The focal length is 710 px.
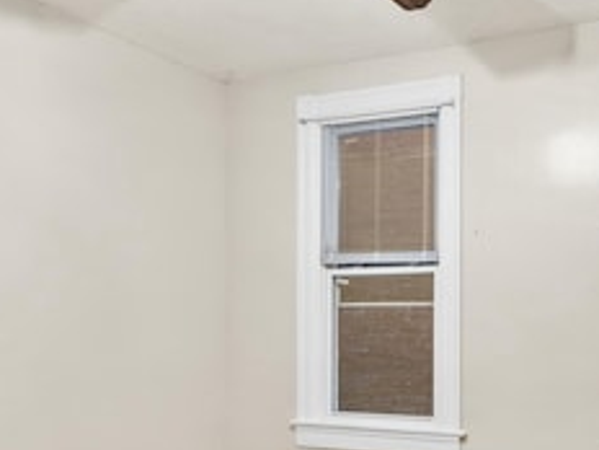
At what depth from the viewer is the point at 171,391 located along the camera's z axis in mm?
4404

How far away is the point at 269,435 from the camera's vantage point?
4.49 m

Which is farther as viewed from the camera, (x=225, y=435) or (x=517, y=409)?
(x=225, y=435)

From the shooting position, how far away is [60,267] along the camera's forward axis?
13.0 feet

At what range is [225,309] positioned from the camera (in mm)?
4805

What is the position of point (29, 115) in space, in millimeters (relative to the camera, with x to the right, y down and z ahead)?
(-1214, -485, 3919)

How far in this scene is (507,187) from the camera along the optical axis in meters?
3.74

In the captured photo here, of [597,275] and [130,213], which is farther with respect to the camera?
[130,213]

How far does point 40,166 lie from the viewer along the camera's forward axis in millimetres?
3929

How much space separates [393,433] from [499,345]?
829 millimetres

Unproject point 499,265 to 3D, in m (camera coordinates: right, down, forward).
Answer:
(1.09, 0.21, 3.71)

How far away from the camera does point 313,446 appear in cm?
428

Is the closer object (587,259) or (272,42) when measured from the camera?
(587,259)

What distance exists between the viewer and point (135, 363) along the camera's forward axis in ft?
13.9

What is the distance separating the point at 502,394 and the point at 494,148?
1.34m

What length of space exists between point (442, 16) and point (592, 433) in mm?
2242

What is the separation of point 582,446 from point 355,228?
1911 mm

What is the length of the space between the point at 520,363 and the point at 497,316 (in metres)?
0.28

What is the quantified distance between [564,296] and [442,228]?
31.6 inches

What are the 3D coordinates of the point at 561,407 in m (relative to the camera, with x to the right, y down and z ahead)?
(1.35, 0.94, 3.40)

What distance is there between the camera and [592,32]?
3550 mm
